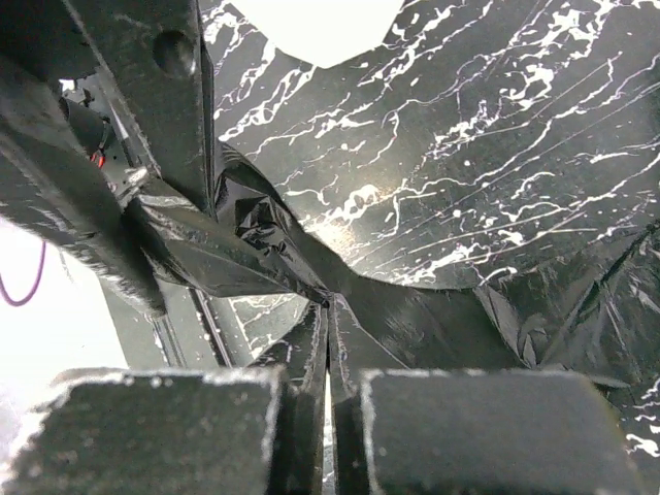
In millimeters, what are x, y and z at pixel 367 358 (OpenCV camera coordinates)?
(7, 23, 87)

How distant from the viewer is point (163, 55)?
0.073 m

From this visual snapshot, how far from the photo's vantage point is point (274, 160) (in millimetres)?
454

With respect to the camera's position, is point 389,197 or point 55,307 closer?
point 389,197

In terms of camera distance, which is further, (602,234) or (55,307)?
(55,307)

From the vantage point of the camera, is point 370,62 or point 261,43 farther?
point 261,43

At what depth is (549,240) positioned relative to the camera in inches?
13.84

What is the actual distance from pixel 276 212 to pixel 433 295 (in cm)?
26.0

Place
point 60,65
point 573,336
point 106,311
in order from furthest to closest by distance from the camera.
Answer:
point 106,311, point 573,336, point 60,65

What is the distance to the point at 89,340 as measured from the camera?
0.515 meters

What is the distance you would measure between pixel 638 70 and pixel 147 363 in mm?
578

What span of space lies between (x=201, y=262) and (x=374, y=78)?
37.0 cm

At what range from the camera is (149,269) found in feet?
0.372

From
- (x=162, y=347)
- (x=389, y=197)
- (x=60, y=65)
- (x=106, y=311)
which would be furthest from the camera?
(x=106, y=311)

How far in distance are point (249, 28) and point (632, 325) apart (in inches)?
19.88

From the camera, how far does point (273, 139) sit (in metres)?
0.457

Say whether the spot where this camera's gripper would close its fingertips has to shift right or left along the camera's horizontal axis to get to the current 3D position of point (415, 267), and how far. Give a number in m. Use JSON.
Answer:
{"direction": "right", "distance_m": 0.079}

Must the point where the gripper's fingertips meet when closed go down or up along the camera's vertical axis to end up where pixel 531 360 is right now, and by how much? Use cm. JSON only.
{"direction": "down", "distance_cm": 7.4}

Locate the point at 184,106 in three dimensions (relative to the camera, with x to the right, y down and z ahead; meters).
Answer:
(-0.031, -0.030, 0.082)

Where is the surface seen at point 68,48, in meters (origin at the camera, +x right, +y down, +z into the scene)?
(-0.063, -0.048, 0.095)

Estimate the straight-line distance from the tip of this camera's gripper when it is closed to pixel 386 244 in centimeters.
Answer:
25.8

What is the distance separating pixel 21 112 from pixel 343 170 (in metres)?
0.354

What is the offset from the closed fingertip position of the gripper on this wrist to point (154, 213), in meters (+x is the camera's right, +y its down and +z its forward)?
(-0.042, -0.029, -0.051)

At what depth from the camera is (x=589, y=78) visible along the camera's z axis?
1.162ft

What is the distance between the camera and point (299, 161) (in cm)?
44.3

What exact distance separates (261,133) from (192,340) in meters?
0.251

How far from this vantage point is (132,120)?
0.080 metres
